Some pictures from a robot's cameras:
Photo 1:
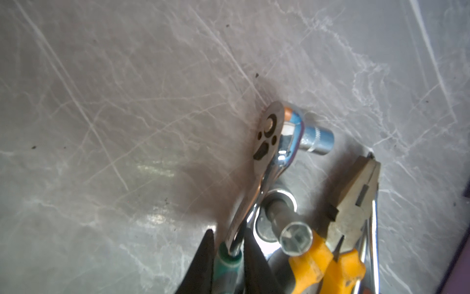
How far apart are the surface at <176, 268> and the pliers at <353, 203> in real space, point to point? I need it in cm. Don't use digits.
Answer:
Twelve centimetres
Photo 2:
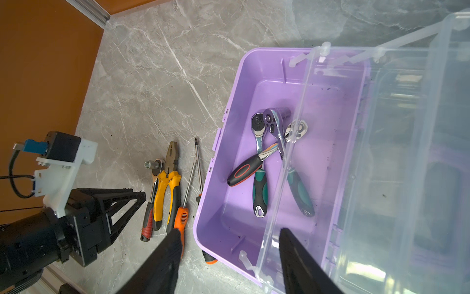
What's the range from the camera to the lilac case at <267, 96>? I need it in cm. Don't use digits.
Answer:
Twenty-nine centimetres
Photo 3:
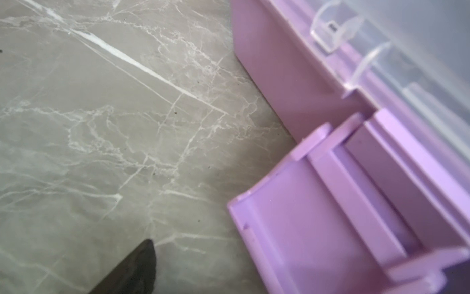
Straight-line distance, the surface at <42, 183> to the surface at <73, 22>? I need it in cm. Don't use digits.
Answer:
Twelve centimetres
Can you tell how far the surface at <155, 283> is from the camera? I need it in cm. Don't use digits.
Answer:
Eleven centimetres
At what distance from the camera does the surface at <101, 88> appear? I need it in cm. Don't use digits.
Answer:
Fifteen centimetres
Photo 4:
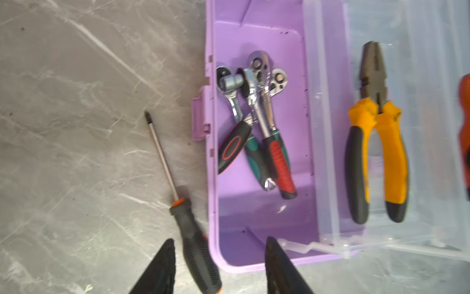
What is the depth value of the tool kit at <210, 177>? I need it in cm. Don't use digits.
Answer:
Seventeen centimetres
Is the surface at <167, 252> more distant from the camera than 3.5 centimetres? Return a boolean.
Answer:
True
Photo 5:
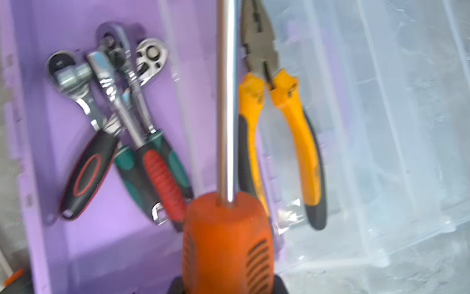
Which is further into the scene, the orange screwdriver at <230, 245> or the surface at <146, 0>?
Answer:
The surface at <146, 0>
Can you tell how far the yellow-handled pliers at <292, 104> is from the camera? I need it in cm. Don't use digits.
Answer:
Twenty-four centimetres
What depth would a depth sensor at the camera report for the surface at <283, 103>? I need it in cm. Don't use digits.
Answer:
Twenty-four centimetres
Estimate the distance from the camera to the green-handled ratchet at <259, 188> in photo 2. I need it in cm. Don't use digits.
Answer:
Twenty-five centimetres
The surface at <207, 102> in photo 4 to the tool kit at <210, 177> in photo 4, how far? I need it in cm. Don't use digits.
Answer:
Six centimetres
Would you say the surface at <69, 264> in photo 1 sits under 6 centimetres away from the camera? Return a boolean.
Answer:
False
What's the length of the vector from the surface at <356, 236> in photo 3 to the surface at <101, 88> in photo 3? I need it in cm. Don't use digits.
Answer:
Sixteen centimetres
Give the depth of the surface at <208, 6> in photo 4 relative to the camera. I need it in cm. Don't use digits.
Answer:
Eighteen centimetres
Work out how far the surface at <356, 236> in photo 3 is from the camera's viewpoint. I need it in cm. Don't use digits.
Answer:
Six centimetres
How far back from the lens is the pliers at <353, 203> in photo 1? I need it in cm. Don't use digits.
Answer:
Ten centimetres
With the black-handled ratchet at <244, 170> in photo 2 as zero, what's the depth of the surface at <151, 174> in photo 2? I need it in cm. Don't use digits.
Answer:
Eleven centimetres
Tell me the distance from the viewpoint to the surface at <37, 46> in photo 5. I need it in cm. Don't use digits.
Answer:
Twenty-seven centimetres
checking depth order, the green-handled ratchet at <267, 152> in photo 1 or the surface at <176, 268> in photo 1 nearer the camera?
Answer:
The green-handled ratchet at <267, 152> in photo 1
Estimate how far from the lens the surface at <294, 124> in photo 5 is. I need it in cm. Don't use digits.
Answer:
Twenty-five centimetres
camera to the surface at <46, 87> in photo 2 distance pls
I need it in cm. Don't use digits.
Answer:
Forty-seven centimetres
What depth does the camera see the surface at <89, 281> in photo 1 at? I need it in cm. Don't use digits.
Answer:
Eleven centimetres
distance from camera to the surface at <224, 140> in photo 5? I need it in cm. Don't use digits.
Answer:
Eight centimetres
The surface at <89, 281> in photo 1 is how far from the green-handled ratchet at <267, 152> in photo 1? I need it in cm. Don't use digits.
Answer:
Fourteen centimetres
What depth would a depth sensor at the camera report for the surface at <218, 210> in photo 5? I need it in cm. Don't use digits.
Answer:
Eight centimetres
